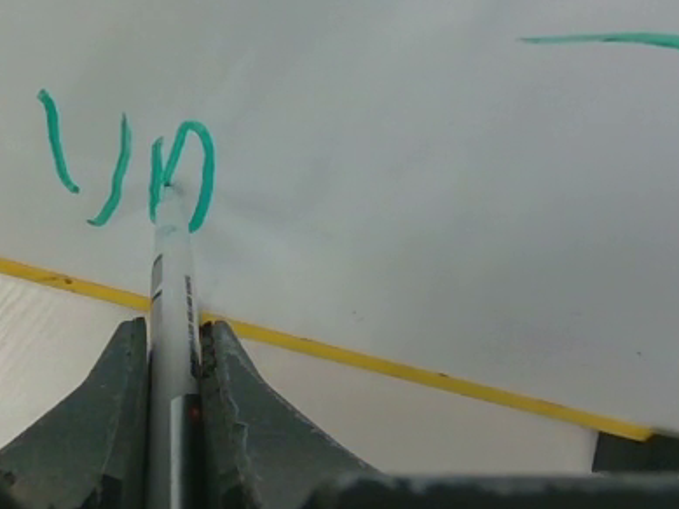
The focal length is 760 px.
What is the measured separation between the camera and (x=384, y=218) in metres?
0.206

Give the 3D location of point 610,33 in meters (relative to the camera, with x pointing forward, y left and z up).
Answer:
(0.169, -0.055, 0.046)

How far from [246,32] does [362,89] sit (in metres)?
0.030

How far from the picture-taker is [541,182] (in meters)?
0.196

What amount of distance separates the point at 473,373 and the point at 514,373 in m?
0.011

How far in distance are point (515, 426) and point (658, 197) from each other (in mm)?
110

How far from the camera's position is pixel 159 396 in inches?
4.52

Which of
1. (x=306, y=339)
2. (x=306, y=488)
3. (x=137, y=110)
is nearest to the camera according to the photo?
(x=306, y=488)

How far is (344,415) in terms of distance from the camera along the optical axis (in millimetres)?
264

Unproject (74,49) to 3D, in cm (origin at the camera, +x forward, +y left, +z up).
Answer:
(17.5, 6.4, 5.0)

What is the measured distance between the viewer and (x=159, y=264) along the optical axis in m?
0.166

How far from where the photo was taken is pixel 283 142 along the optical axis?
0.191m

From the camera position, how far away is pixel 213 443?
9.4 cm

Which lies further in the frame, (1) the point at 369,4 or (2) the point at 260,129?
(2) the point at 260,129

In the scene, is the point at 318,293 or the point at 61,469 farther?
the point at 318,293

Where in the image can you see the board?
(533,230)

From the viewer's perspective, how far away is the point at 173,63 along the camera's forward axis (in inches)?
6.96

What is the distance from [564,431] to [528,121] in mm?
139

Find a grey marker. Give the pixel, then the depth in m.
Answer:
[166,302], 0.147 m
